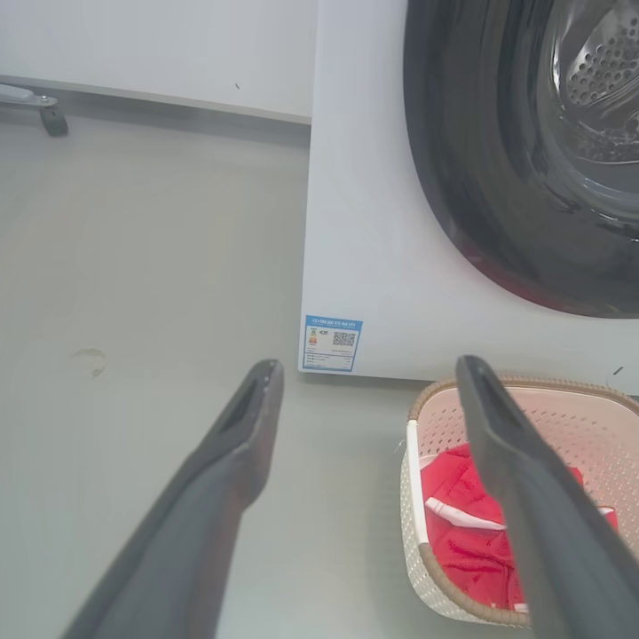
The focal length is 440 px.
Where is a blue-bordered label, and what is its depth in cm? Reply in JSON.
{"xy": [332, 334], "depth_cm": 53.5}
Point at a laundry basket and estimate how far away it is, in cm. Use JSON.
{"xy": [596, 427], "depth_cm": 53.3}
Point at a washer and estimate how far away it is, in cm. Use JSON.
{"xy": [612, 171], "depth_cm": 37.6}
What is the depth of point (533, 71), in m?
0.303
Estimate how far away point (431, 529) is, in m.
0.474
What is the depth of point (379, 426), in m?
0.589
